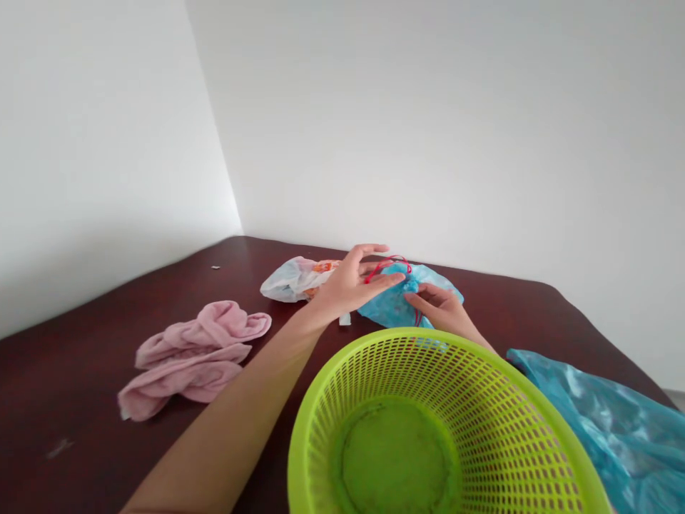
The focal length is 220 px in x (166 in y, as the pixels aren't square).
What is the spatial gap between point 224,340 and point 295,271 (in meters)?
0.23

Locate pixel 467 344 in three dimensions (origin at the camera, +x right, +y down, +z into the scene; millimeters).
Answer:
(166, 156, 276)

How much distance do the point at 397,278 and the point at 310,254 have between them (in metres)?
0.62

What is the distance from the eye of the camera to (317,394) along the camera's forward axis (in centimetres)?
22.5

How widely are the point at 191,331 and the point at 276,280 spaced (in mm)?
196

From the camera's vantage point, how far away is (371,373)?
1.098ft

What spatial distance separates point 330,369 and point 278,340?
0.10 meters

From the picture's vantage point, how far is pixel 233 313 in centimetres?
51.1

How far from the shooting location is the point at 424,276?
534 millimetres

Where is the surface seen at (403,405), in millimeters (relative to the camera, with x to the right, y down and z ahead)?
(111, 350, 387)

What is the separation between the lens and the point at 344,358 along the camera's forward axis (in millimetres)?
262

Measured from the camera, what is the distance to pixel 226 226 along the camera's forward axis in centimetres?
96.0

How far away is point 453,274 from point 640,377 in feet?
1.88

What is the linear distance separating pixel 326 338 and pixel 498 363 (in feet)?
1.28

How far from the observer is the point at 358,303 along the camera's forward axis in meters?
0.32

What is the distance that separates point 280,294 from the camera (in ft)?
1.87

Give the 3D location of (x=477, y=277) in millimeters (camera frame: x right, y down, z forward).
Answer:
(552, 113, 833)

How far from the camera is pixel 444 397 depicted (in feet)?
1.10
